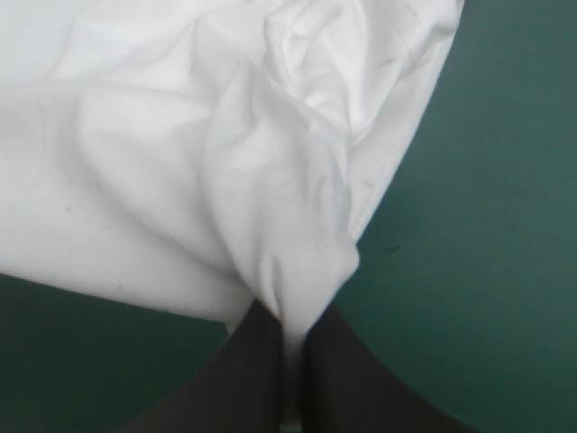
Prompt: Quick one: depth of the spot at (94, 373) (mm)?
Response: 262

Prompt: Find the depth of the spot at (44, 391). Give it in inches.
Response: 10.5

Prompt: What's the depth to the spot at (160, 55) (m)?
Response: 0.218

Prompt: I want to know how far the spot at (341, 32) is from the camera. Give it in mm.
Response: 207

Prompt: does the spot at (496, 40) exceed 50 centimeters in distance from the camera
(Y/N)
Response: N

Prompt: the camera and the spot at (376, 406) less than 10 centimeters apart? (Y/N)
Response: Y

